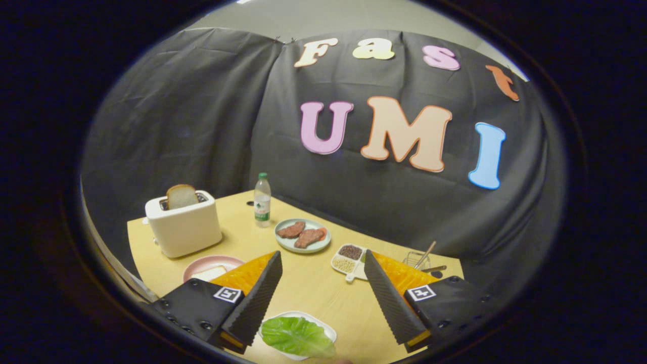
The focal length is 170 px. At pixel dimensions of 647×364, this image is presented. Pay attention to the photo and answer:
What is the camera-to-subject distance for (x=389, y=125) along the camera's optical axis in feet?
1.88

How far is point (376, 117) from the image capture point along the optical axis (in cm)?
58.7

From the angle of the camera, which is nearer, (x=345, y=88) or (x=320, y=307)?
(x=320, y=307)

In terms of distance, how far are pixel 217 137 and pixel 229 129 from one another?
95 mm

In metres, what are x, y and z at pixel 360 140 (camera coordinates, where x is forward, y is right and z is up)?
(0.651, 0.134, 0.226)

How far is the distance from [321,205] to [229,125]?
766 mm

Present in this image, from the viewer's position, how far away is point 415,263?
1.639 feet

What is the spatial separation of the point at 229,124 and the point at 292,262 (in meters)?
0.91

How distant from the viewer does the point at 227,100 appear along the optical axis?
2.305ft

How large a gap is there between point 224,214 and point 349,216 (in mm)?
580

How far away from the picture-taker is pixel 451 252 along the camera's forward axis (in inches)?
21.10

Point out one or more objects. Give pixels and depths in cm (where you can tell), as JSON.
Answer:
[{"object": "cream-white toaster", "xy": [184, 228]}, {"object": "small white tray", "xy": [326, 327]}, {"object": "clear plastic bottle", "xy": [262, 199]}, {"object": "flat green lettuce leaf", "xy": [295, 336]}, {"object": "pink round plate", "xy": [199, 266], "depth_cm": 28.8}, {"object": "pale wooden table", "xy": [308, 293], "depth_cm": 34.5}]

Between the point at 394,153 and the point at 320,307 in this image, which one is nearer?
the point at 320,307

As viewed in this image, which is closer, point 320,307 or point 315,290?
point 320,307

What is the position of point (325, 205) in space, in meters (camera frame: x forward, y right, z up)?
(0.827, -0.015, -0.098)

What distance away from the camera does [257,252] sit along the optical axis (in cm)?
46.3

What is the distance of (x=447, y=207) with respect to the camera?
52.6 cm

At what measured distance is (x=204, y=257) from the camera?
12.33 inches
